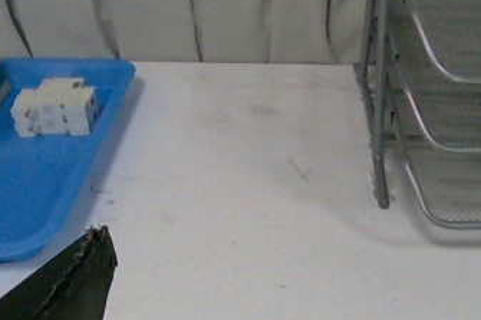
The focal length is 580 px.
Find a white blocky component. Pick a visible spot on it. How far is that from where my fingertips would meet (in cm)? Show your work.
Where the fingertips would meet: at (335, 235), depth ≈ 10.2 cm
White blocky component: at (63, 106), depth ≈ 59.0 cm
Ahead = object depth - fingertip depth = 59.0 - 10.2 = 48.8 cm
Right of the fingertips ≈ -23.7 cm
Down from the fingertips ≈ -2.9 cm
Straight-line distance = √(ahead² + right² + down²) = √(48.8² + (-23.7)² + (-2.9)²) = 54.3 cm
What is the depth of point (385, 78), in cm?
50.8
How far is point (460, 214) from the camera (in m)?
0.497
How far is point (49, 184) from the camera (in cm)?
53.5
